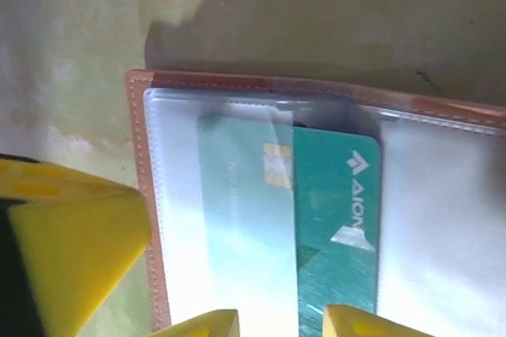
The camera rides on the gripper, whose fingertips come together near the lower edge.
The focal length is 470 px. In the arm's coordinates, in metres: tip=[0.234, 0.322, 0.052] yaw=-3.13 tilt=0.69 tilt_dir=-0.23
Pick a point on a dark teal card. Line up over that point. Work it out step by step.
Dark teal card: at (338, 242)
Spot straight below the gripper: (351, 271)
Offset right in the image ≈ -0.003 m
Offset up in the image ≈ 0.007 m
Image right, in the arm's axes = (cos(yaw), sin(yaw)) = (cos(-3.13), sin(-3.13)) = (-1.000, -0.012)
Image up, in the arm's axes = (-sin(yaw), cos(yaw)) = (0.012, -1.000)
Move = offset right × image right + offset up × image up = -0.003 × (-1.000, -0.012) + 0.007 × (0.012, -1.000) = (0.003, -0.007) m
New position = tip + move = (0.234, 0.322) + (0.003, -0.007) = (0.237, 0.315) m
Length of the move = √(0.003² + (-0.007)²) = 0.008 m
Lined up before moving (within 0.02 m)? 0.008 < 0.02, so yes
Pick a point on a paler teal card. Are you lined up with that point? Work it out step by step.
Paler teal card: at (246, 205)
Spot straight below the gripper: (351, 271)
Offset right in the image ≈ -0.031 m
Offset up in the image ≈ 0.009 m
Image right, in the arm's axes = (cos(yaw), sin(yaw)) = (cos(-3.13), sin(-3.13)) = (-1.000, -0.012)
Image up, in the arm's axes = (-sin(yaw), cos(yaw)) = (0.012, -1.000)
Move = offset right × image right + offset up × image up = -0.031 × (-1.000, -0.012) + 0.009 × (0.012, -1.000) = (0.031, -0.009) m
New position = tip + move = (0.234, 0.322) + (0.031, -0.009) = (0.265, 0.313) m
Length of the move = √(0.031² + (-0.009)²) = 0.032 m
Lined up (within 0.02 m)? 0.032 ≥ 0.02, so no
